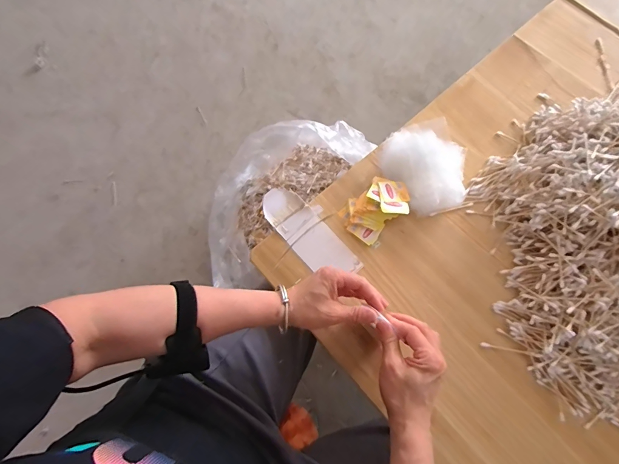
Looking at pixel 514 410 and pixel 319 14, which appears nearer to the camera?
pixel 514 410

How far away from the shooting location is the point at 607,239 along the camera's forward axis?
0.472 meters

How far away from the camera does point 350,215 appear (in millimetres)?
534

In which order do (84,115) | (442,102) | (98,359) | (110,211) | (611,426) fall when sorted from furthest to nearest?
(84,115) → (110,211) → (442,102) → (611,426) → (98,359)

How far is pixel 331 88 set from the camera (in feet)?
3.926

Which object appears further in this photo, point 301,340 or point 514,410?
point 301,340

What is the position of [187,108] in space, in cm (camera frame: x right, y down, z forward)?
(-43.9, -44.6, 129.9)

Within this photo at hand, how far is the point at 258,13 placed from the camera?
54.97 inches

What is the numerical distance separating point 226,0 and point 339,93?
63.0cm

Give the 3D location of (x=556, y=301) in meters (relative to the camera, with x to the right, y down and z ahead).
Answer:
(0.316, 0.089, 0.462)

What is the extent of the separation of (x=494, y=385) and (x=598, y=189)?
284 mm

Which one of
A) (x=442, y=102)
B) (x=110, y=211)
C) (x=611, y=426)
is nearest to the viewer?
(x=611, y=426)

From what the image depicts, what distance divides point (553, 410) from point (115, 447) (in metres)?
0.482

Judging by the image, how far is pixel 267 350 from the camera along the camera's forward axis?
1.632ft

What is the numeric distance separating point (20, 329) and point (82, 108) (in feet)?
4.235

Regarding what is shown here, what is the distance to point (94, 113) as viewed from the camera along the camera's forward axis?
4.275ft

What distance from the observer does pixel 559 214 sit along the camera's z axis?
1.570ft

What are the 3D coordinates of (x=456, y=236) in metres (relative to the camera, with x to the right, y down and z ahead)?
(0.213, 0.007, 0.524)

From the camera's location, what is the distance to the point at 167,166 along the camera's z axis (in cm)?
116.8

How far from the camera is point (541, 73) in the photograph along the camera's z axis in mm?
615

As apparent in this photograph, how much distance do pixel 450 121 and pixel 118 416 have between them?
0.624 m

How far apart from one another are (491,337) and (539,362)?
2.40 inches

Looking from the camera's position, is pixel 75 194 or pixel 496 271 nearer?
pixel 496 271
